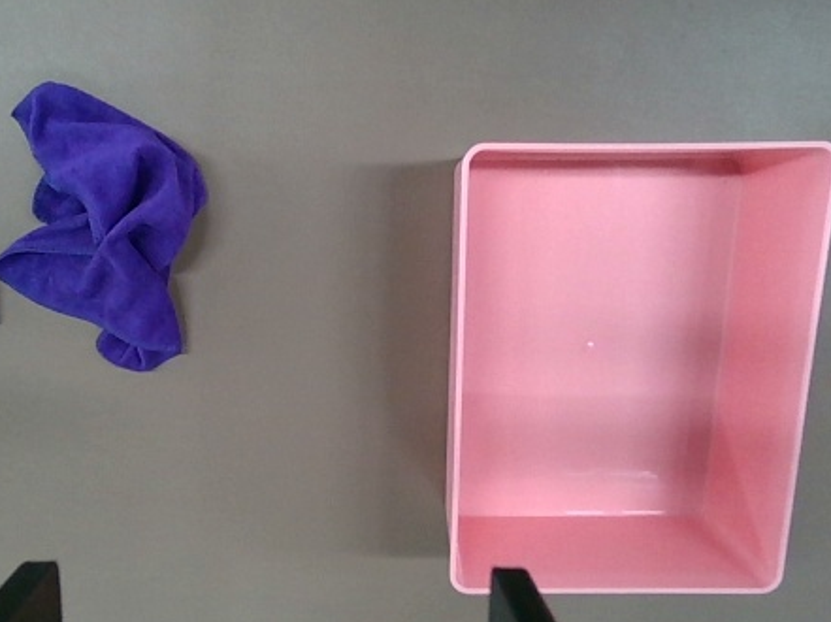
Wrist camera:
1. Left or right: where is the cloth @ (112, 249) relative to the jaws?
left
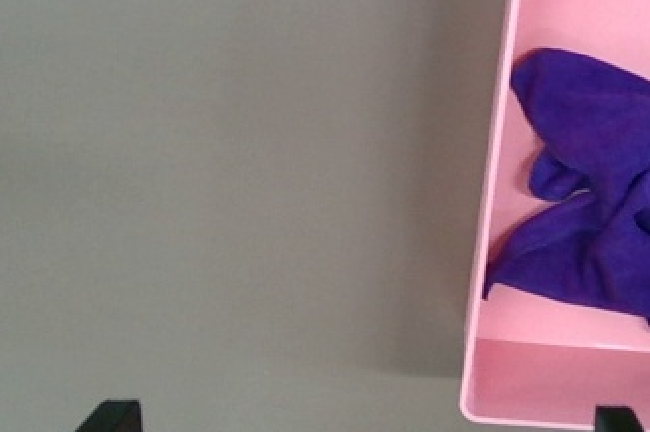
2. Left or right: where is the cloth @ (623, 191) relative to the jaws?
right
